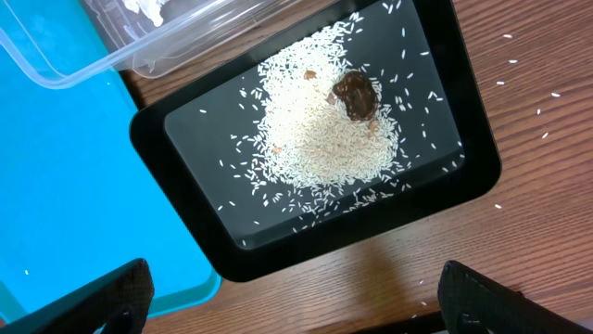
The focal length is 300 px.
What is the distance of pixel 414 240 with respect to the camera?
0.310 m

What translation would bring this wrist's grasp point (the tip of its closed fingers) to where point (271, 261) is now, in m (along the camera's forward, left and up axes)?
(0.217, 0.024, -0.064)

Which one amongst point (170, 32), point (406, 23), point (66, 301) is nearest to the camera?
point (66, 301)

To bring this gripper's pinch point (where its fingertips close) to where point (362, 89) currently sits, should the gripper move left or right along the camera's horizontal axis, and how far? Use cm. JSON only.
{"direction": "right", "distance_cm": 5.6}

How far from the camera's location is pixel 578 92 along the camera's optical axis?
0.830 feet

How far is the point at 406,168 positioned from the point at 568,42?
161 mm

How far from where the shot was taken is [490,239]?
30.3cm

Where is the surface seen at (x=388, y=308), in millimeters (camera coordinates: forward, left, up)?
(340, -108, -162)

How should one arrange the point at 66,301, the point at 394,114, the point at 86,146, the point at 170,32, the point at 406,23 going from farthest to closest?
1. the point at 86,146
2. the point at 394,114
3. the point at 406,23
4. the point at 170,32
5. the point at 66,301

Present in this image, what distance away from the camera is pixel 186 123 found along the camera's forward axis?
0.287m

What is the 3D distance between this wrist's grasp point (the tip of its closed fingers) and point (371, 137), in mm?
200

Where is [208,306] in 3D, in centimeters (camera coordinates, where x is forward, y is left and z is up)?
(36.0, 10.4, -17.0)

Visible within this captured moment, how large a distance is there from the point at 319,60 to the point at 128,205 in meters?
0.249

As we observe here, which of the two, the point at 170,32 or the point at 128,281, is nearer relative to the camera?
the point at 128,281

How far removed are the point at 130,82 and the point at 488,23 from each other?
31.6cm

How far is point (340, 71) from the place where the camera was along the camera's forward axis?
260 mm

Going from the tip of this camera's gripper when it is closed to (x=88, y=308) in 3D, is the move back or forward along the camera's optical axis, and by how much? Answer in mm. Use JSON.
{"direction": "back", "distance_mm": 28}

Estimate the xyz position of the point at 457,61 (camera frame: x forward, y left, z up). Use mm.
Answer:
(234, -128, 81)

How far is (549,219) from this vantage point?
0.291 metres

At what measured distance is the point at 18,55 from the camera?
176mm

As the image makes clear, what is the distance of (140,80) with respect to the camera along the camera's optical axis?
278 millimetres

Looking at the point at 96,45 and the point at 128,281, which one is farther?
the point at 96,45

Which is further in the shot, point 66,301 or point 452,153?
point 452,153

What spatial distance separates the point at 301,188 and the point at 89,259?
267 millimetres

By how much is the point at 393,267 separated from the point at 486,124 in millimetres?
173

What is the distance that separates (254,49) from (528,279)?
1.181ft

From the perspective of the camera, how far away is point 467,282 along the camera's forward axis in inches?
3.15
